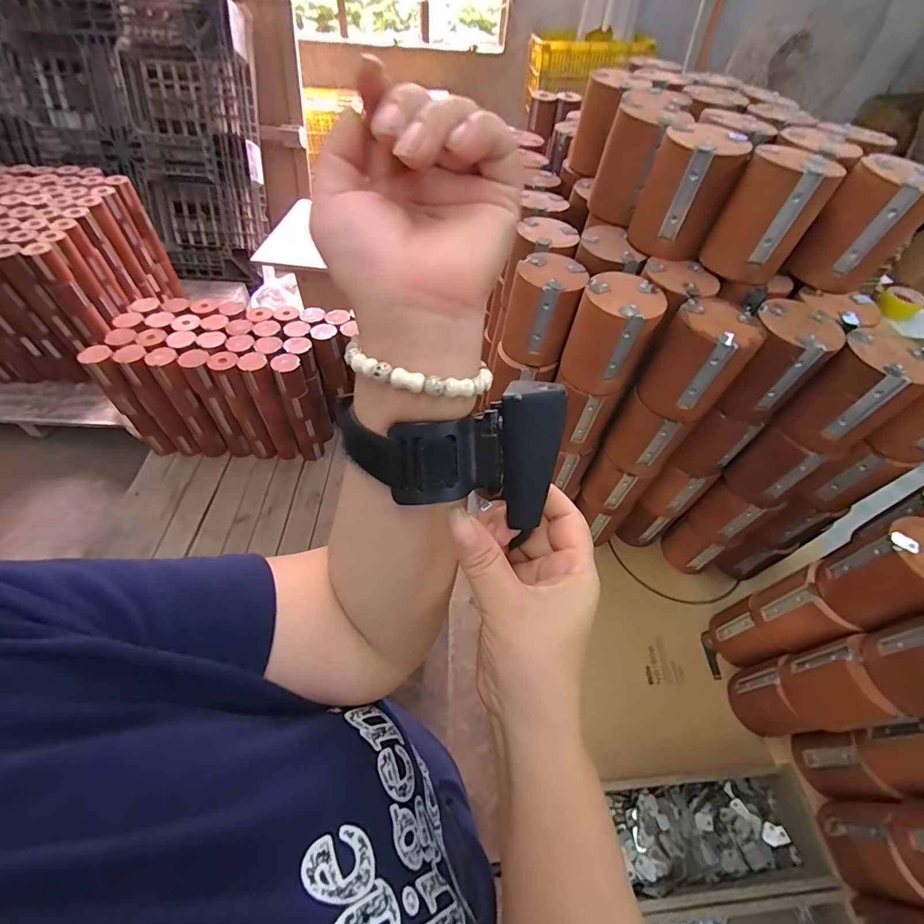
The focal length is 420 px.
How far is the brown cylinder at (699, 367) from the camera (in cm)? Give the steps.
Opposite edges: (733, 305), (660, 416)
True size ≈ 13.5 cm
Apparent size = √((733 − 660)² + (416 − 305)²) = 133 px
Depth = focal length × true size ÷ apparent size = 420 × 13.5 ÷ 133 = 42.6 cm
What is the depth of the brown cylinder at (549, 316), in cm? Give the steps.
Opposite edges: (559, 255), (518, 364)
True size ≈ 13.7 cm
Apparent size = √((559 − 518)² + (364 − 255)²) = 116 px
Depth = focal length × true size ÷ apparent size = 420 × 13.7 ÷ 116 = 49.6 cm
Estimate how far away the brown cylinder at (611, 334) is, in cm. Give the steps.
Opposite edges: (635, 274), (585, 393)
True size ≈ 13.7 cm
Apparent size = √((635 − 585)² + (393 − 274)²) = 129 px
Depth = focal length × true size ÷ apparent size = 420 × 13.7 ÷ 129 = 44.6 cm
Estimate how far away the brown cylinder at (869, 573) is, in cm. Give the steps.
Opposite edges: (829, 608), (923, 517)
True size ≈ 13.1 cm
Apparent size = √((923 − 829)² + (608 − 517)²) = 131 px
Depth = focal length × true size ÷ apparent size = 420 × 13.1 ÷ 131 = 42.0 cm
